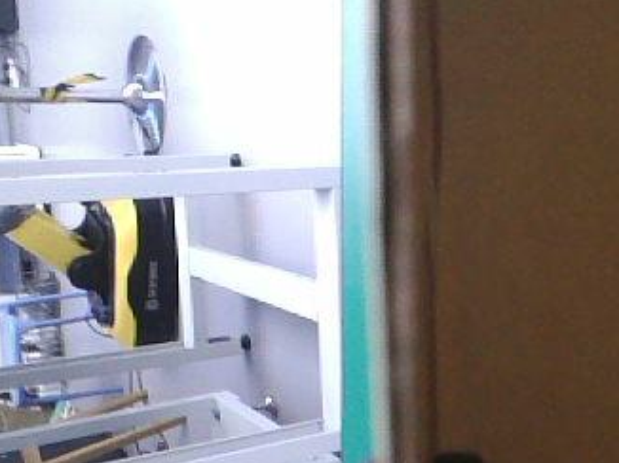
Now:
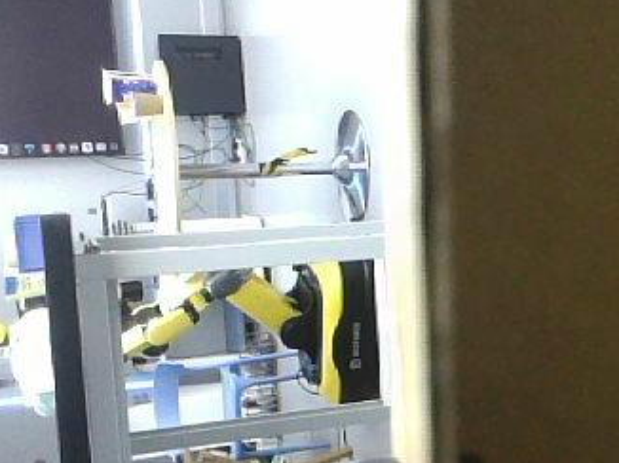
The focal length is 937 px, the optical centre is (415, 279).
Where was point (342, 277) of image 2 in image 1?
[137, 215]
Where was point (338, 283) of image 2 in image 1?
[133, 221]
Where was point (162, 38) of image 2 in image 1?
out of view
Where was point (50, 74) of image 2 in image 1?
out of view
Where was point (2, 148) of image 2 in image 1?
out of view
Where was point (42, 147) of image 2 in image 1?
out of view
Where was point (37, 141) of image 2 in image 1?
out of view
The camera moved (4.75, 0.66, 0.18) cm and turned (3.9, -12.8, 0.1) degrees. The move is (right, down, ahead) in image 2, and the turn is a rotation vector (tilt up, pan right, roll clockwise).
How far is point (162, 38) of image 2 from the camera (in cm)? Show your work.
In image 1: out of view, so can't triangulate
Estimated depth ~ 523.2 cm
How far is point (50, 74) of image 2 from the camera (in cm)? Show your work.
In image 1: out of view, so can't triangulate
Estimated depth ~ 485.7 cm
